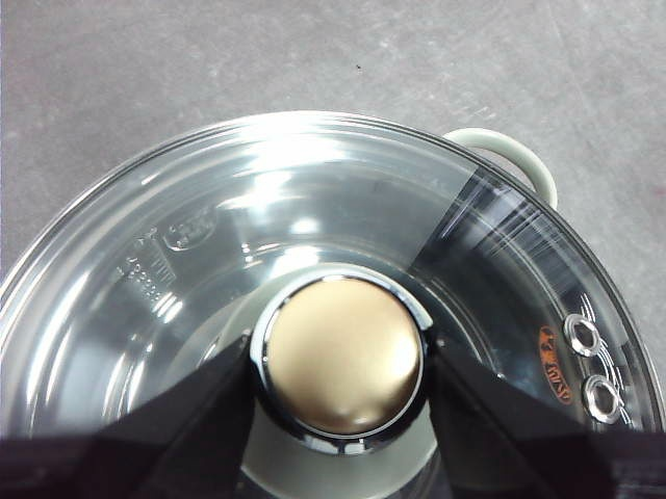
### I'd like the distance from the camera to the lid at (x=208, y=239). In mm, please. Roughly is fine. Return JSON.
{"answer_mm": 202}

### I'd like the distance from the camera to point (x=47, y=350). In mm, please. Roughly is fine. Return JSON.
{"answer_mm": 171}

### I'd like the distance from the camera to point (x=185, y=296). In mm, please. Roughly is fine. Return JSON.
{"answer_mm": 205}

